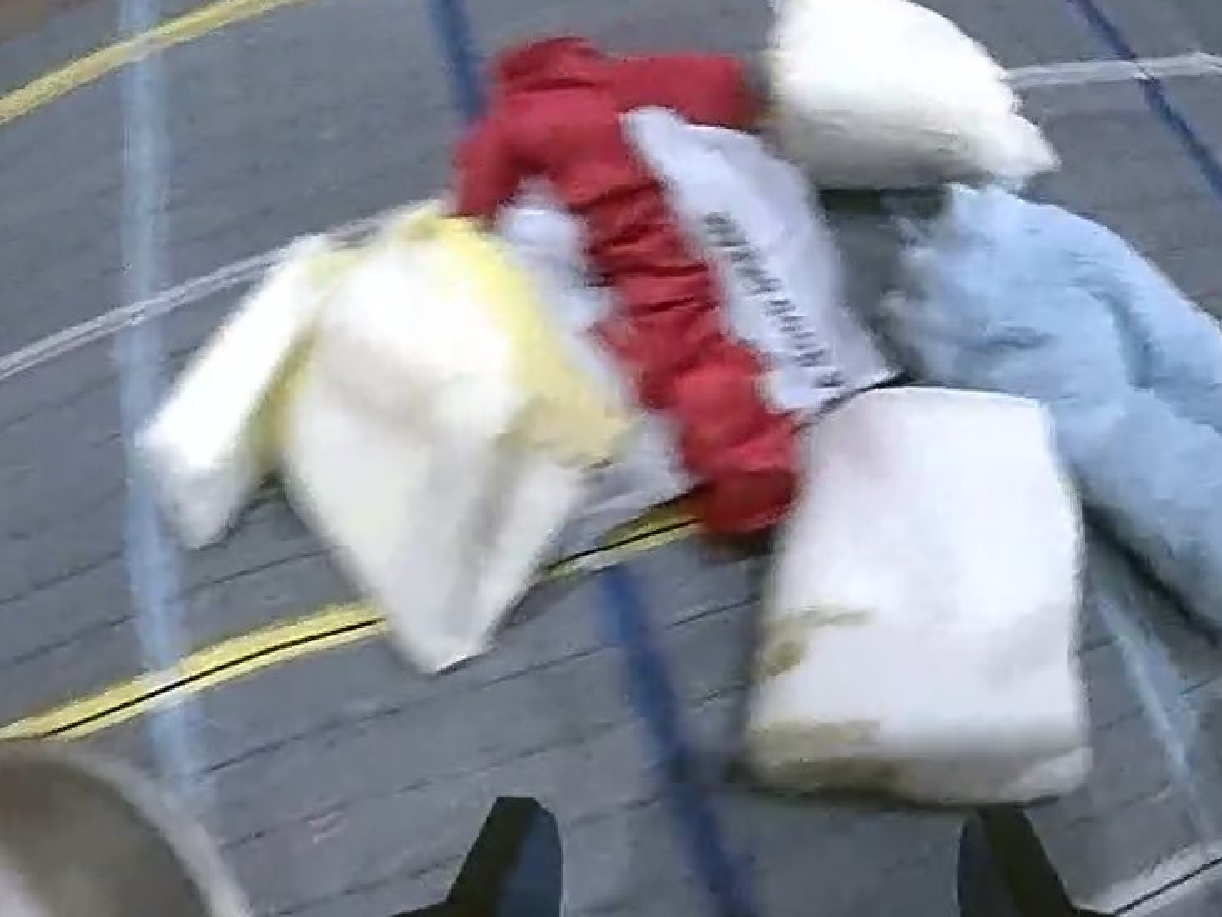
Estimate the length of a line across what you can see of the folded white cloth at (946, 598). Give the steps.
Actual size ≈ 6.1 cm
Endpoints: (765, 583), (1083, 610)
Apparent size = √((1083 − 765)² + (610 − 583)²) = 319 px
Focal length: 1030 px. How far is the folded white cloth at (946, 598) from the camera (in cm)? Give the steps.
Depth = focal length × actual size ÷ apparent size = 1030 × 6.1 ÷ 319 = 19.7 cm
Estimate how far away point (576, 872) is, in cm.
18.7
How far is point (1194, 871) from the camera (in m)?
0.192
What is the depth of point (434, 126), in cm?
26.4
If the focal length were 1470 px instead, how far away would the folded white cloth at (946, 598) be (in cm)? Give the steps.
Depth = focal length × actual size ÷ apparent size = 1470 × 6.1 ÷ 319 = 28.1 cm
